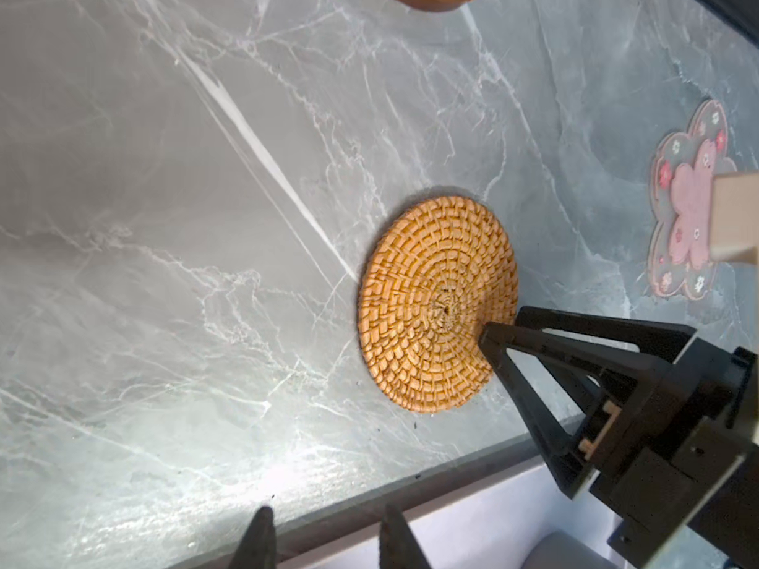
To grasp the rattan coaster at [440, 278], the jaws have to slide right.
